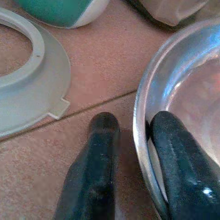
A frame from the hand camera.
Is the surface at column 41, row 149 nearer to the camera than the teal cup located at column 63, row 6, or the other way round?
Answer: the surface at column 41, row 149
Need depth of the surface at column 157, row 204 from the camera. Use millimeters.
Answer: approximately 70 mm
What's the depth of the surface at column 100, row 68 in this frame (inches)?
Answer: approximately 5.3 in
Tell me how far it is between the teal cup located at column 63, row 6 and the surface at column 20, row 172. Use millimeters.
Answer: approximately 98 mm
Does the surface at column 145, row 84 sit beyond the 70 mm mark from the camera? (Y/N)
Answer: Y
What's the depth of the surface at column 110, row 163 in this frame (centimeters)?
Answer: approximately 6.4 cm
